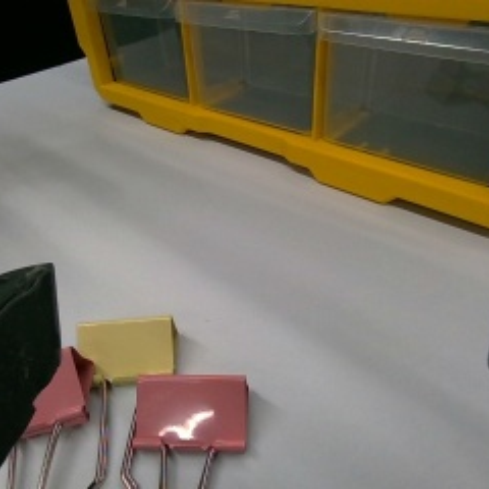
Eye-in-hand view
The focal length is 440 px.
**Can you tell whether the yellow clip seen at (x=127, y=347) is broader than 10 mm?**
Yes.

